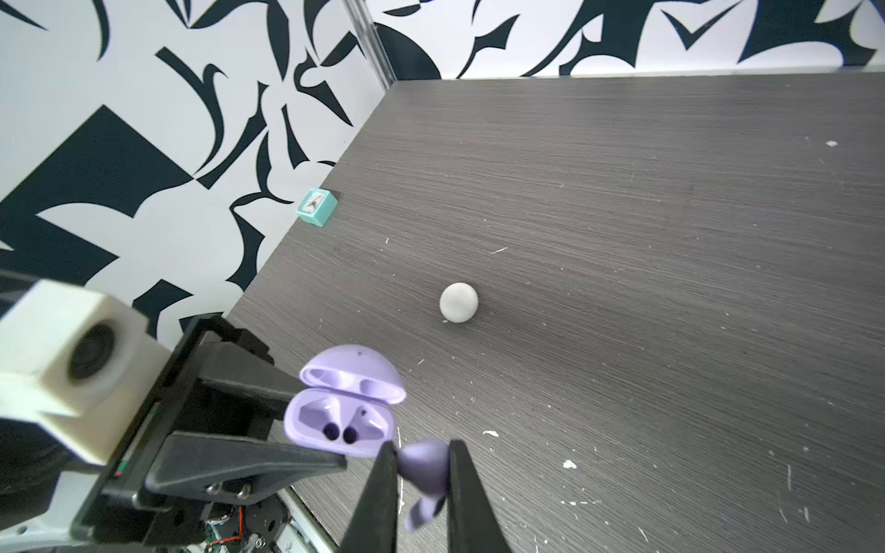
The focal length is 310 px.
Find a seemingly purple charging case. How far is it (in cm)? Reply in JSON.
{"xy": [339, 417], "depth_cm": 13.6}
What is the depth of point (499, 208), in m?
0.455
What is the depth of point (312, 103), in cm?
67.2
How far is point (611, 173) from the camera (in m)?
0.411
